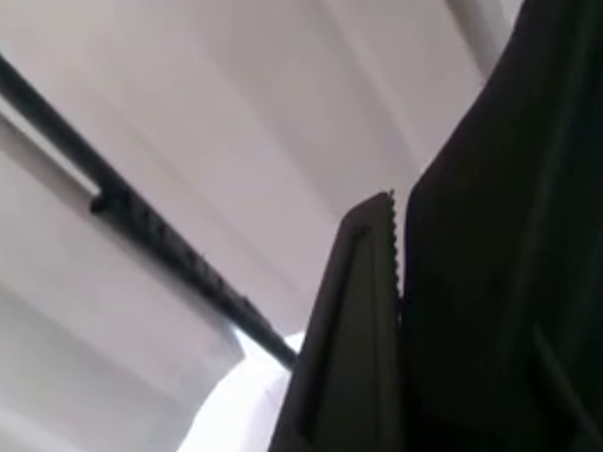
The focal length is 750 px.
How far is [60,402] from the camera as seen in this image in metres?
1.23

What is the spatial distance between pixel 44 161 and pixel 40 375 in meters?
0.37

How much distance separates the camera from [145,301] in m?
1.22

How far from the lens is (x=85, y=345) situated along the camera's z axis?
3.943ft

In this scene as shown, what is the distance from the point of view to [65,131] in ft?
1.87

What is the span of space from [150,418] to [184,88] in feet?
2.06

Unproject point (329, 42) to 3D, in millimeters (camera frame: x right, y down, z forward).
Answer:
(38, -255, 1046)

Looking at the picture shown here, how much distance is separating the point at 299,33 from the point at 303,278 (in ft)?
1.45

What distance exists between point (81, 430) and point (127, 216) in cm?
79.0

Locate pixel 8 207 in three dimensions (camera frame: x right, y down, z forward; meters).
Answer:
(-0.393, -0.023, 1.016)

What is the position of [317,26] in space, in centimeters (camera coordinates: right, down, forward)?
(2.2, -27.2, 102.4)

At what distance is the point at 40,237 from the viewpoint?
3.487 ft

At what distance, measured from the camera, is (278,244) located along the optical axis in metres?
1.24

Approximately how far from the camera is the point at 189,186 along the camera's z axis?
110.7 centimetres

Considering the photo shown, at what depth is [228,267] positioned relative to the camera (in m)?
1.21

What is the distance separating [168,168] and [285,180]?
18.1 cm

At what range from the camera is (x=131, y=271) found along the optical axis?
1.16m

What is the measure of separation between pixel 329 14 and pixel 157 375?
0.68 meters
